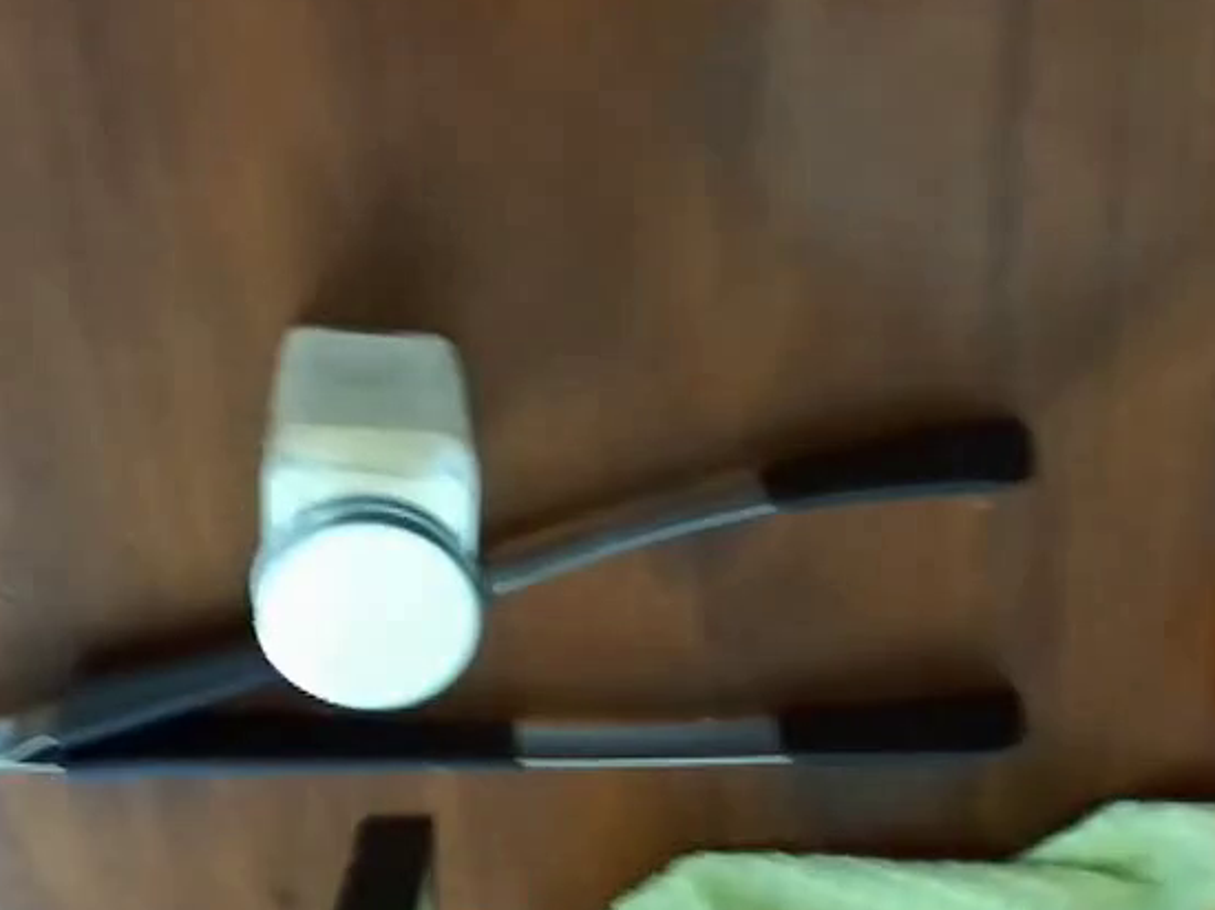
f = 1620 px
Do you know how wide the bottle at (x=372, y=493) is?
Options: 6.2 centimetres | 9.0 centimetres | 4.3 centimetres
4.3 centimetres

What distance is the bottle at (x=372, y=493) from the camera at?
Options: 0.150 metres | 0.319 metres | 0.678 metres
0.319 metres

